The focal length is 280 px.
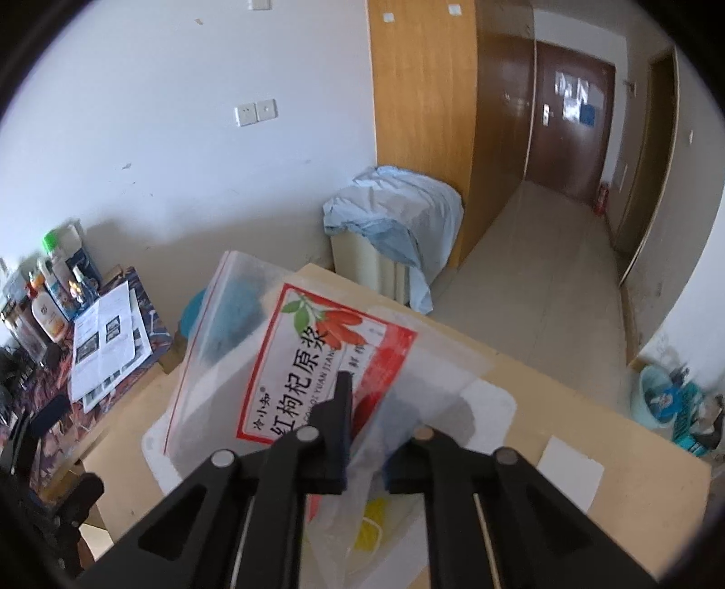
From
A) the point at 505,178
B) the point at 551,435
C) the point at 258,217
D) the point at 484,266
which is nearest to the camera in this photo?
the point at 551,435

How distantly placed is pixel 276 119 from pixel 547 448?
4.148ft

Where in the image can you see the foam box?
(490, 399)

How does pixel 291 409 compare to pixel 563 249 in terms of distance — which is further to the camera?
pixel 563 249

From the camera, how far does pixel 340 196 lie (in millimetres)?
1308

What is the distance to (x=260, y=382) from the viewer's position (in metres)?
0.13

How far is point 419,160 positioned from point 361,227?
57.1 cm

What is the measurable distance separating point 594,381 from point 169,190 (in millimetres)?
1999

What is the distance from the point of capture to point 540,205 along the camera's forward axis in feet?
7.79

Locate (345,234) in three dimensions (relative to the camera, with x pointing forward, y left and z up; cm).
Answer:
(130.9, 8.2, 35.9)

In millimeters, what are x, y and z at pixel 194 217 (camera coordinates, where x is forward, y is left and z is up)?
(836, 610, 332)

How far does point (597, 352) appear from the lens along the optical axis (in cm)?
111.6

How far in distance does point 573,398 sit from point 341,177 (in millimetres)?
1393

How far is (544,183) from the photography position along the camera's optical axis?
2757 millimetres

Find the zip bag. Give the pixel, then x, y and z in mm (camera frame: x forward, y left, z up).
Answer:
(316,362), at (137, 23, -27)

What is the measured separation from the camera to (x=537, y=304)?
1411 mm

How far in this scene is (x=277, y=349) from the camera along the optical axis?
136 millimetres

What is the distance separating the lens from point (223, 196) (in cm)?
89.8

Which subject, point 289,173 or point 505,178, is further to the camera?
point 505,178
